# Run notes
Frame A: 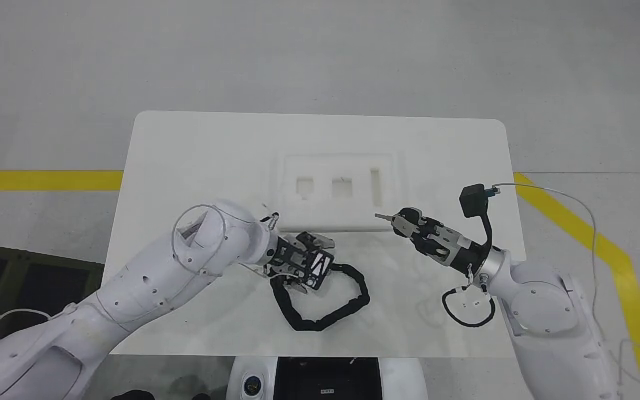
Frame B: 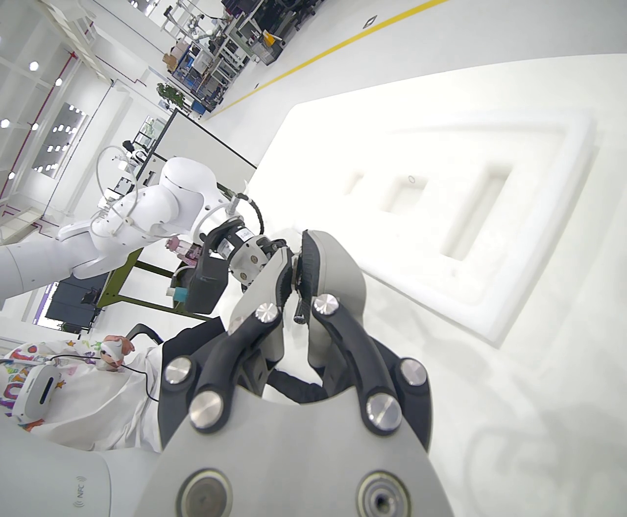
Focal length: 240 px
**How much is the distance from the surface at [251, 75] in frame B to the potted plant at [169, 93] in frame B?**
About 7.3 feet, straight-line.

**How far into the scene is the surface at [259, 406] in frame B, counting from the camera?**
I'd estimate 0.2 feet.

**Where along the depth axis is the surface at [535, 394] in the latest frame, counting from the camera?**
That's 0.5 feet.

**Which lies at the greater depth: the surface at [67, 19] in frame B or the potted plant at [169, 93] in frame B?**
I think the potted plant at [169, 93] in frame B.

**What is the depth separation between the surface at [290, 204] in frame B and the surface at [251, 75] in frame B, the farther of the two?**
Something like 12.2 feet.

